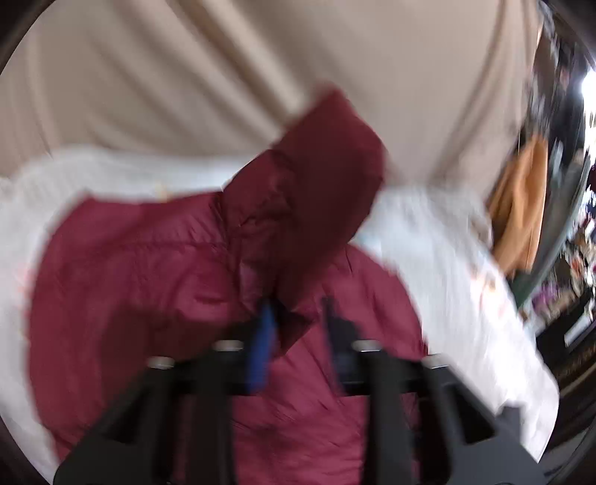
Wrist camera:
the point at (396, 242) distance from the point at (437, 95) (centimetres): 33.3
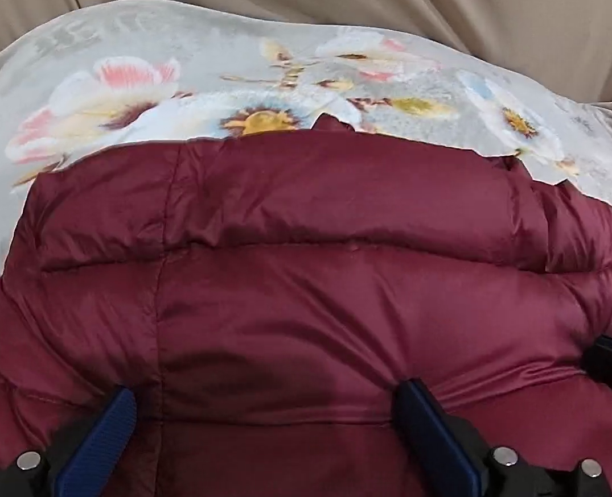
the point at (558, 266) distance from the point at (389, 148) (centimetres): 10.4
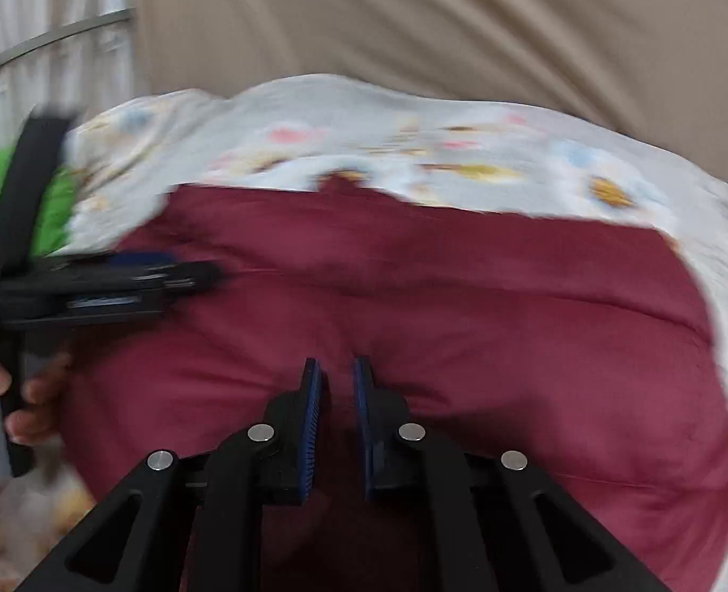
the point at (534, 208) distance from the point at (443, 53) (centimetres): 30.7
